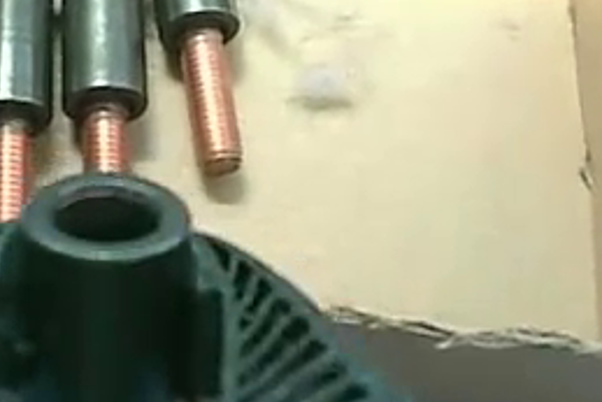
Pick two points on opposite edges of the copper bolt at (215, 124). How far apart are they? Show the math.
True span ≈ 3.1 cm
Opposite edges: (199, 32), (224, 176)
Span in pixels = sqrt((224 - 199)^2 + (176 - 32)^2) = 146 px
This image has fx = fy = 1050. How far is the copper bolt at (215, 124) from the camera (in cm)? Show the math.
Distance from the camera = focal length * true span / span in pixels = 1050 * 3.1 / 146 = 22.3 cm
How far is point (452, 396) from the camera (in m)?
0.191
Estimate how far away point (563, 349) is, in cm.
16.0
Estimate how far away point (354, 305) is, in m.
0.209
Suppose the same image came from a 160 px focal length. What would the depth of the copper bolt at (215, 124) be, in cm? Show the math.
Distance from the camera = focal length * true span / span in pixels = 160 * 3.1 / 146 = 3.4 cm
